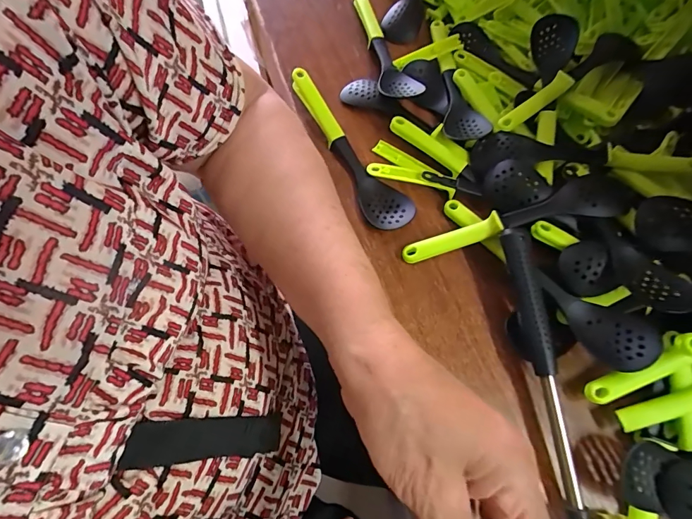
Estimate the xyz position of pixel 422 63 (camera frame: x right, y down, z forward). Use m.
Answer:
(0.075, -0.192, 0.384)

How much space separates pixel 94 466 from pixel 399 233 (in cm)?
24.2

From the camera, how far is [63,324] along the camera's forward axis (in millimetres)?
158

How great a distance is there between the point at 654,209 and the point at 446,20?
0.284m

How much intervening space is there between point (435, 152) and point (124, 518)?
33.4cm

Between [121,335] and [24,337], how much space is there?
0.039 meters

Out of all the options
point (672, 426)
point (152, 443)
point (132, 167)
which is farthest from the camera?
point (672, 426)

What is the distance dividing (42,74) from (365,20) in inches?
13.83

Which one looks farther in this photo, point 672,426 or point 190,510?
point 672,426

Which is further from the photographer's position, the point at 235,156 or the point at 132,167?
the point at 235,156

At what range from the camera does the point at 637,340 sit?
262 mm

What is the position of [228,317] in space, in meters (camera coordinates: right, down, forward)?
(-0.081, 0.040, 0.271)

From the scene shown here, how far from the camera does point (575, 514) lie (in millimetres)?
239

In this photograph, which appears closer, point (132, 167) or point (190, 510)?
point (132, 167)

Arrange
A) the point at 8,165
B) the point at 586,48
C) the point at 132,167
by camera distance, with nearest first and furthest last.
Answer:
the point at 8,165, the point at 132,167, the point at 586,48

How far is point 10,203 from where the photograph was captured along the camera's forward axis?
0.135 m

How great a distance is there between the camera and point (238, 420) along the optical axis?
256 millimetres

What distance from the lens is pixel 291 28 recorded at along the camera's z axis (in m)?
0.423

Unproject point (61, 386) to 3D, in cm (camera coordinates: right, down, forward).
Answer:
(-11.5, 5.1, 15.8)

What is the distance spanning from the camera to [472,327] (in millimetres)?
299

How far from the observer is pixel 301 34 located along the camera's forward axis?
0.419 m

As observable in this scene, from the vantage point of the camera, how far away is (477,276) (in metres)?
0.316

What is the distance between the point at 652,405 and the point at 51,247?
350 millimetres
